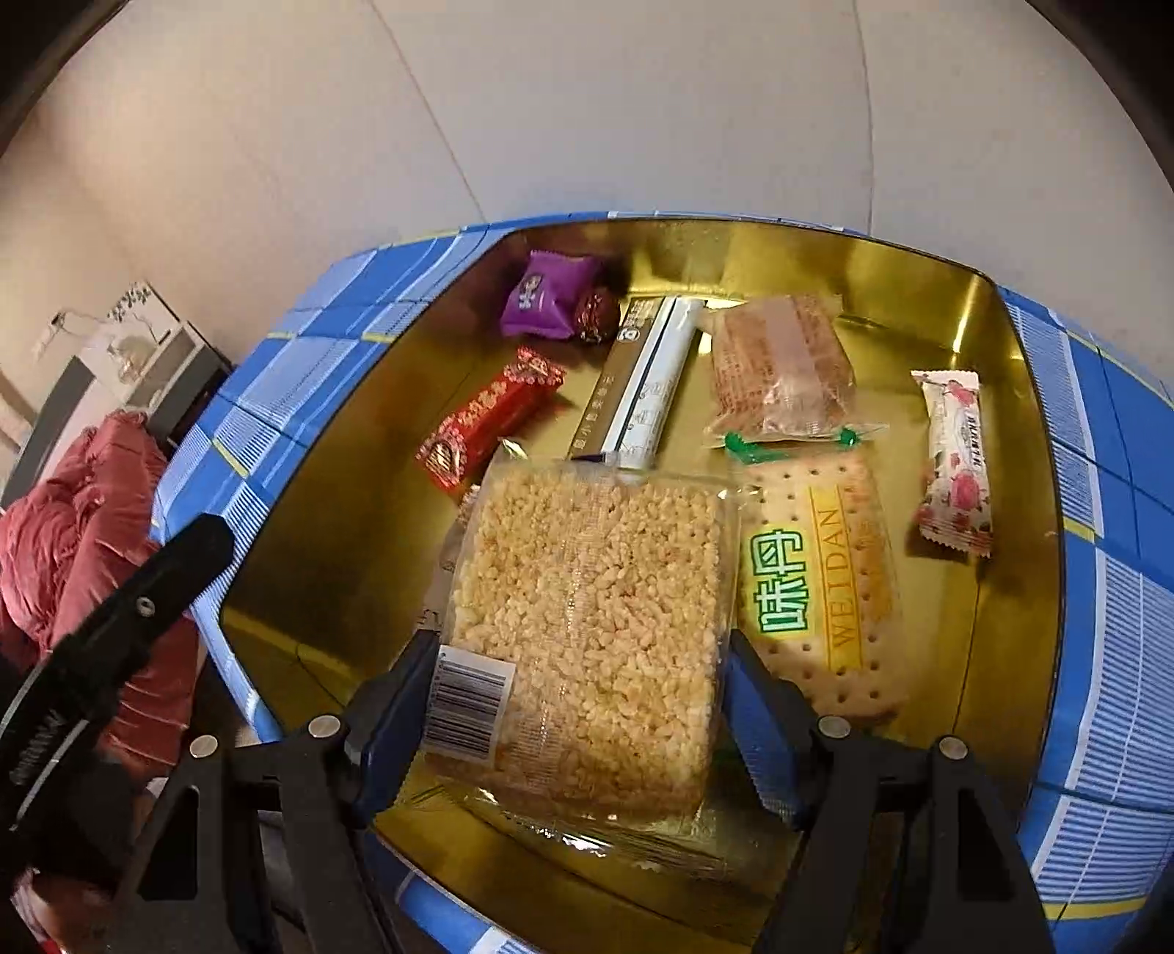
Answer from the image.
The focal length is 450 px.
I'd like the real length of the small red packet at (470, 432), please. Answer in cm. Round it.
Approximately 8 cm.
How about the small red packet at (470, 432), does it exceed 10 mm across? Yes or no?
Yes.
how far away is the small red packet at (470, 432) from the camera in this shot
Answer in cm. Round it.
Approximately 20 cm.
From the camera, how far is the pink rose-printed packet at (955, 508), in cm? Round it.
Approximately 11 cm.
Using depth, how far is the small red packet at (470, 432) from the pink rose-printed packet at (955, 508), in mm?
Approximately 202 mm.
